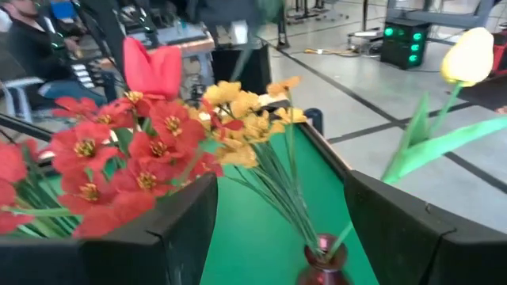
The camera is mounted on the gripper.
In this view, is the red tulip at <152, 68> located to the left of the fingertips?
1: Yes
2: No
1: Yes
Seen from the camera, does the small red vase at <321, 273> appear closer or farther than the red tulip at <152, 68>?
1: closer
2: farther
2: farther
In the picture, does the small red vase at <321, 273> sit to the left or to the right of the jaws of the gripper?
1: left
2: right
2: right
Is the yellow tulip at <467, 62> to the right of the red tulip at <152, 68> or to the left of it, in the image?
1: right
2: left
1: right
Determine whether a 2 inches forward translation of the gripper leaves the fingertips short of the point level with the yellow tulip at <467, 62>.
1: Yes
2: No
1: Yes
